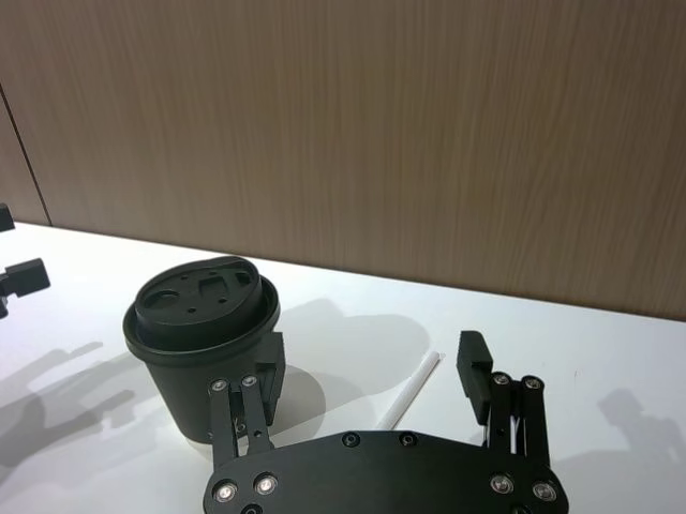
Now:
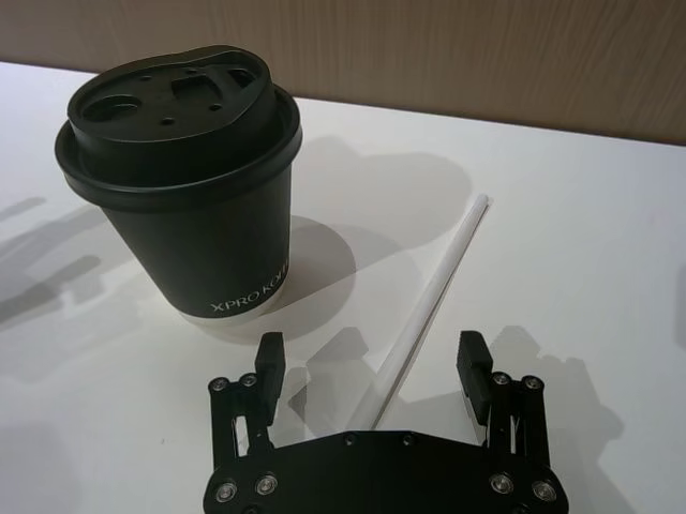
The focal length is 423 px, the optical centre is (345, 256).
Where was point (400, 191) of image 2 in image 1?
[371, 346]
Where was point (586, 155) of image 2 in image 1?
[530, 318]
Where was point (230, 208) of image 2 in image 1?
[225, 365]
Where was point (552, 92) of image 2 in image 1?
[498, 268]
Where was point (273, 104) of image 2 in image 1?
[260, 297]
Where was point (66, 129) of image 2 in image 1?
[131, 310]
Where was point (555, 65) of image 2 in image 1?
[497, 249]
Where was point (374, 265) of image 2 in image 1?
[341, 407]
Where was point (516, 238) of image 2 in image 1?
[459, 388]
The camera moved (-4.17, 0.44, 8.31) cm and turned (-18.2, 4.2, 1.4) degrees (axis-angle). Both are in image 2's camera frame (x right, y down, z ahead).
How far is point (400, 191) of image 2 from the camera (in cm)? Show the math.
Match in image 1: (371, 346)
Lens distortion: small
Corrected for the turn = (371, 346) rotated by (18.2, -4.2, -1.4) degrees = (340, 210)
Disparity in x = 340 − 400 = -60 px
Pixels from centre = 340 − 345 = -5 px
Depth = (focal length × move right − pixels from centre × move ahead) / disparity = (423 × (-4.17) − (-5) × 8.31) / (-60) = (-1763.91 − (-41.55)) / (-60) = -1722.36 / (-60) = 28.7 cm
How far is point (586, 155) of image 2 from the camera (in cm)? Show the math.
Match in image 1: (530, 318)
Lens distortion: small
Corrected for the turn = (530, 318) rotated by (18.2, -4.2, -1.4) degrees = (495, 178)
Disparity in x = 495 − 586 = -91 px
Pixels from centre = 495 − 345 = 150 px
Depth = (focal length × move right − pixels from centre × move ahead) / disparity = (423 × (-4.17) − 150 × 8.31) / (-91) = (-1763.91 − 1246.5) / (-91) = -3010.41 / (-91) = 33.1 cm
